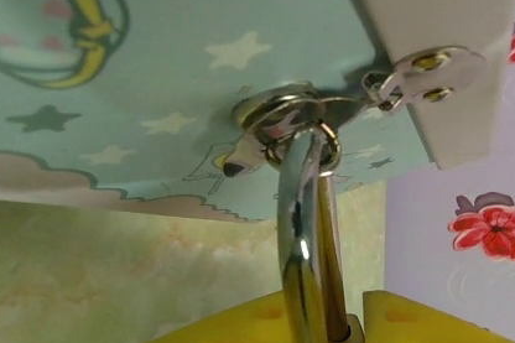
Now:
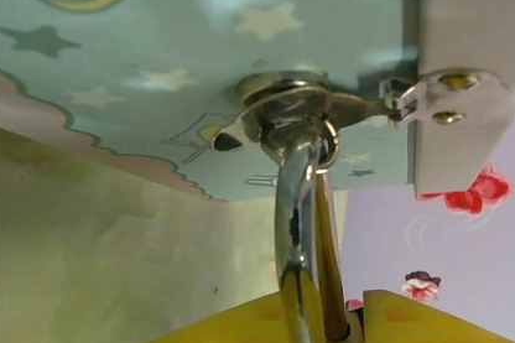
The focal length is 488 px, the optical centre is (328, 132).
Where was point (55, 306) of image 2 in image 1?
out of view
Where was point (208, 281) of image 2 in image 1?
out of view
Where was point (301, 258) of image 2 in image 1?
moved
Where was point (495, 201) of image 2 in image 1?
out of view
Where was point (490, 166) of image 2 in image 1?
out of view
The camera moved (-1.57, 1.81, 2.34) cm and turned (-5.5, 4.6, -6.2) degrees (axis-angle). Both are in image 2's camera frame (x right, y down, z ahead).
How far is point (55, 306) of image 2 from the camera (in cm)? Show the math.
Match in image 1: out of view, so can't triangulate
Estimated depth ≈ 11.6 cm
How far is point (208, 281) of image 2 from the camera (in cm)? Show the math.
Match in image 1: out of view, so can't triangulate
Estimated depth ≈ 20.3 cm
